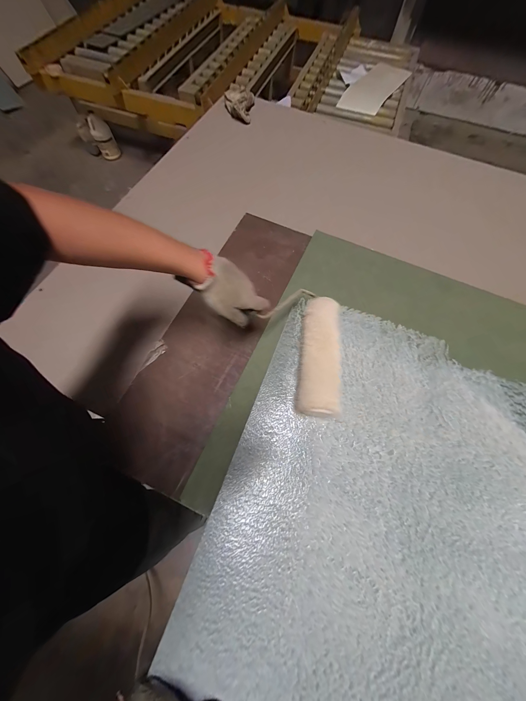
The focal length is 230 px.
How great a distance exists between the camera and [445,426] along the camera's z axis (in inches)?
17.68

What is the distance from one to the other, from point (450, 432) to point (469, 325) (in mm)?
260

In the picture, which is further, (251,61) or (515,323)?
(251,61)

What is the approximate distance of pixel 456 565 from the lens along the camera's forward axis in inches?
14.70

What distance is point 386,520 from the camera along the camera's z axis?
0.394m

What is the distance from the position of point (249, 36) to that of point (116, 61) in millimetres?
946

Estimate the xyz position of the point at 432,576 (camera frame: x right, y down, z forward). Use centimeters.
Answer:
(26.9, 35.8, 36.8)

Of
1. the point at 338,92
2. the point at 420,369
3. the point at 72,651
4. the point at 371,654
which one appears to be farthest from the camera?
the point at 338,92

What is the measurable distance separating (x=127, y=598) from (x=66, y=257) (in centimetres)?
140.7

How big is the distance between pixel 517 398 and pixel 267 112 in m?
1.155

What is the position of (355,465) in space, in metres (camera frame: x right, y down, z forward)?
(0.168, 0.209, 0.421)

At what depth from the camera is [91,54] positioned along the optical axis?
1585 millimetres

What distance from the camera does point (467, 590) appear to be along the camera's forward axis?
0.362 metres

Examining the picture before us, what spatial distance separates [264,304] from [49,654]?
1.521 m

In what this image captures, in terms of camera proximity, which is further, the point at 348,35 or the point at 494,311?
the point at 348,35

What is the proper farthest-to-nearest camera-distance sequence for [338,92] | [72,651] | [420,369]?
[338,92], [72,651], [420,369]

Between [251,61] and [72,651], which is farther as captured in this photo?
[251,61]

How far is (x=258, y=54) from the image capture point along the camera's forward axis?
166.8 cm

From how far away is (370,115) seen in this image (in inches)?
59.12

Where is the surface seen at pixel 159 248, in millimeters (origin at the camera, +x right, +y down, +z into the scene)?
(-138, -137, 312)

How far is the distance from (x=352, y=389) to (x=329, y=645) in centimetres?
38.5

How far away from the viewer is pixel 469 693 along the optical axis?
32.8 centimetres

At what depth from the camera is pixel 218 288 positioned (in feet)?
1.214
